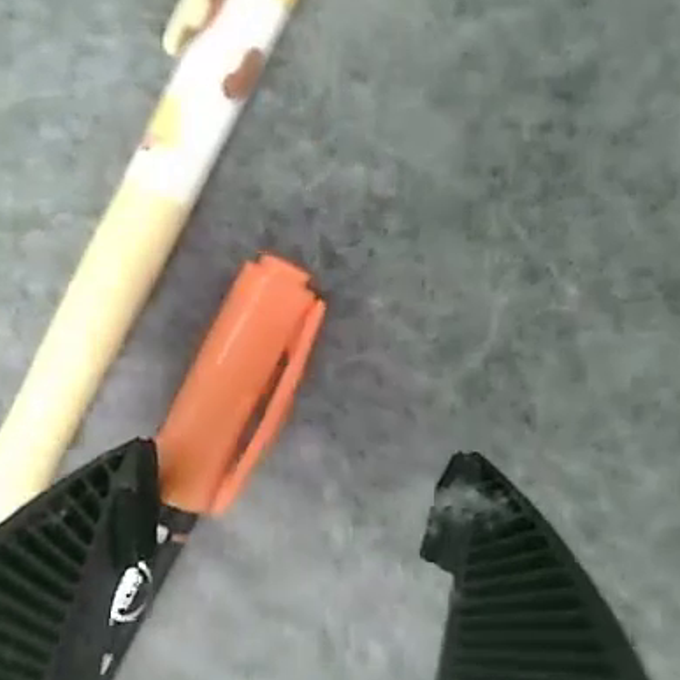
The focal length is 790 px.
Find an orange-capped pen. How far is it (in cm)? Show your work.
Location: (245, 376)
Opposite edges: (179, 508), (301, 268)
Apparent size = √((301 - 179)² + (508 - 268)²) = 269 px
Actual size ≈ 4.3 cm
Distance from the camera = focal length · actual size / apparent size = 790 · 4.3 / 269 = 12.6 cm
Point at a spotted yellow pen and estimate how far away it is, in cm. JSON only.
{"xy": [148, 197], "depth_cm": 12.3}
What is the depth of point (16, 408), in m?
0.13
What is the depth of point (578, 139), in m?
0.12
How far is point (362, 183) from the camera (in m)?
0.13
